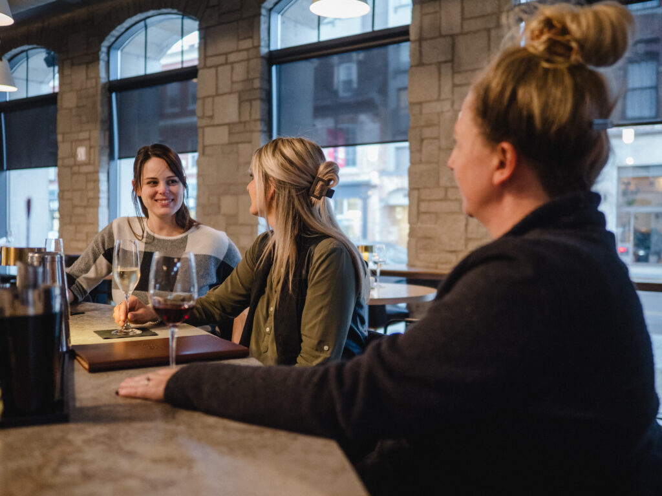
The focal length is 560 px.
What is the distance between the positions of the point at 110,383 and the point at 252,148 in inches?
183

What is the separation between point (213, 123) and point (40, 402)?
523 centimetres

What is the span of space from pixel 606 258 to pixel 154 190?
213cm

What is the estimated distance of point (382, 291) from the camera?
3.35 meters

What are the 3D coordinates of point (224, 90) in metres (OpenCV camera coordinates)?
(-1.07, -1.59, 5.67)

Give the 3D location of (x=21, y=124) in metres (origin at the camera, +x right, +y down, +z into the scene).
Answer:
(-4.22, -1.69, 7.69)

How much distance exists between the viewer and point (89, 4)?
6.58m

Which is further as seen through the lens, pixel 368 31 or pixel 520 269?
pixel 368 31

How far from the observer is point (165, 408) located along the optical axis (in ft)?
2.93

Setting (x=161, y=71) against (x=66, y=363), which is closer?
(x=66, y=363)

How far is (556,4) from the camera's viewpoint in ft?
3.03

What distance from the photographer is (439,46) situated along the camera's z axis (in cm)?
449

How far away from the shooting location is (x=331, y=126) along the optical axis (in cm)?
536

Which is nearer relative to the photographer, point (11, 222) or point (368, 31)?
point (368, 31)

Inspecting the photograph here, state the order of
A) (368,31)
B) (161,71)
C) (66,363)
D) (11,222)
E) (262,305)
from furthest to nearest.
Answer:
1. (11,222)
2. (161,71)
3. (368,31)
4. (262,305)
5. (66,363)

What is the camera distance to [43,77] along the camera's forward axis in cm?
751

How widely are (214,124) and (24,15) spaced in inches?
128

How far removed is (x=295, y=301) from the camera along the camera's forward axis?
1.71 meters

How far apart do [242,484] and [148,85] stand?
258 inches

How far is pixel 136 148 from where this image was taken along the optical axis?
679 centimetres

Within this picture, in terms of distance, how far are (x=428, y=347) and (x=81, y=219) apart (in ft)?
22.6

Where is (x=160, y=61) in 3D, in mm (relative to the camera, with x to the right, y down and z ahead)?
(-1941, -2125, 6414)

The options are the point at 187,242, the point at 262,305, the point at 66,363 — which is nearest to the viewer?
the point at 66,363
